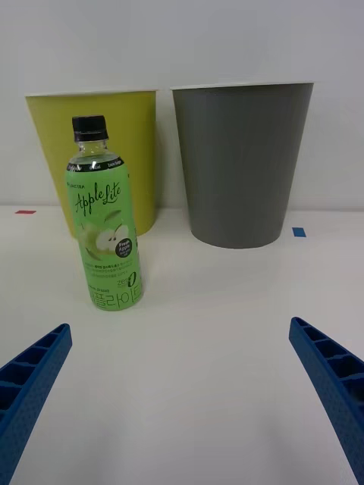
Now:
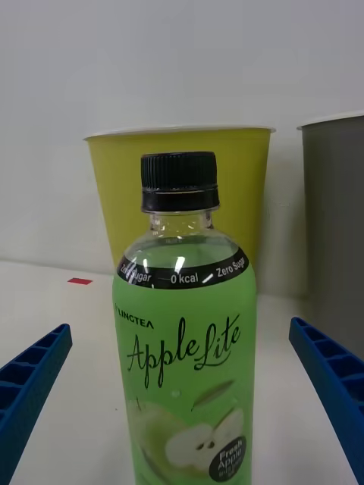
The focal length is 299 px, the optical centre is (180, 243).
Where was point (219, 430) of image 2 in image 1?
[117, 232]
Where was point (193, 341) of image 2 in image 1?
[101, 192]
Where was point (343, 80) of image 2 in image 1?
[204, 53]
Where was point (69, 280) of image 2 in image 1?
[16, 212]
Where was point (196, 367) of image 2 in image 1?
[103, 203]
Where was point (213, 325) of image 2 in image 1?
[108, 185]
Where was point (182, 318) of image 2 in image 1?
[95, 182]
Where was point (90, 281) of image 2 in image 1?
[34, 211]
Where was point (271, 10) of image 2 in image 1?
out of view
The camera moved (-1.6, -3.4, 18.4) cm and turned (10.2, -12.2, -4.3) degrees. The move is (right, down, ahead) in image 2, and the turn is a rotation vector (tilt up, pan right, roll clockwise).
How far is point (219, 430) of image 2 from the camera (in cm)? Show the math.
In image 1: (117, 232)
Lens distortion: small
Corrected for the turn = (117, 232) rotated by (-10.2, 12.2, 4.3) degrees = (180, 283)
Parallax in y = 283 − 430 = -147 px
Pixels from centre = 283 − 243 = 40 px
Depth = (focal length × move down − pixels from centre × move ahead) ÷ parallax = (299 × (-3.4) − 40 × 18.4) ÷ (-147) = (-1016.6 − 736) ÷ (-147) = -1752.6 ÷ (-147) = 11.9 cm
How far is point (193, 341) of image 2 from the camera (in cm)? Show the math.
In image 1: (101, 192)
Lens distortion: small
Corrected for the turn = (101, 192) rotated by (-10.2, 12.2, 4.3) degrees = (169, 243)
Parallax in y = 243 − 341 = -98 px
Pixels from centre = 243 − 243 = 0 px
Depth = (focal length × move down − pixels from centre × move ahead) ÷ parallax = (299 × (-3.4) − 0 × 18.4) ÷ (-98) = (-1016.6 − 0) ÷ (-98) = -1016.6 ÷ (-98) = 10.4 cm
